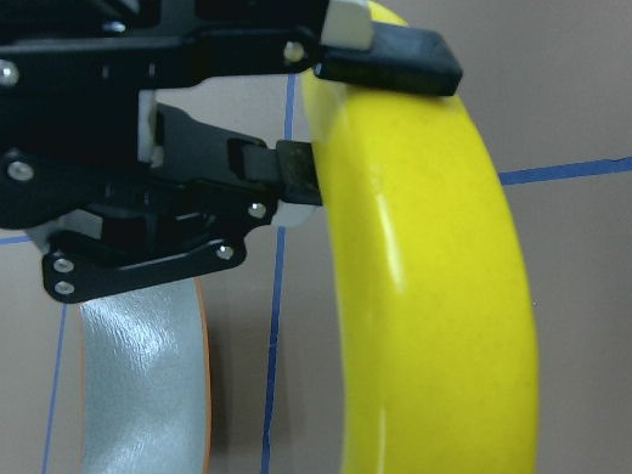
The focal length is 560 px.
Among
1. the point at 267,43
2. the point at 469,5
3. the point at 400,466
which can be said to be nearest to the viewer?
the point at 400,466

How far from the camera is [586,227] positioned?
0.378 metres

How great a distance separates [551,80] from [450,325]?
0.344 m

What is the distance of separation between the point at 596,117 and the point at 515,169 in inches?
2.54

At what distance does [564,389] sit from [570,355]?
23 millimetres

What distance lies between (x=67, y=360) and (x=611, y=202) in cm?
69.9

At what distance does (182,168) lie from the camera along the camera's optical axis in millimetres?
177

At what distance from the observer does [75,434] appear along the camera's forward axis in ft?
2.405

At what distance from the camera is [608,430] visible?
1.147 feet

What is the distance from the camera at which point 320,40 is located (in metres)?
0.150

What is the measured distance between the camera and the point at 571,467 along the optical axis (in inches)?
14.18

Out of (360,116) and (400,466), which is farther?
(360,116)

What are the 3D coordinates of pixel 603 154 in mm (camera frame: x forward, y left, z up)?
(378, -198, 57)

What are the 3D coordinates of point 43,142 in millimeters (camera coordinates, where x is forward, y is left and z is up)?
(153, 73, 25)

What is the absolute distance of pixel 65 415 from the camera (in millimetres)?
757

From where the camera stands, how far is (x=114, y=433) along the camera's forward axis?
0.594 m

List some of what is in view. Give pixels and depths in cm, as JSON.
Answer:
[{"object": "banana", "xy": [435, 314], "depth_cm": 12.9}]

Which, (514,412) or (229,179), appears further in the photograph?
(229,179)
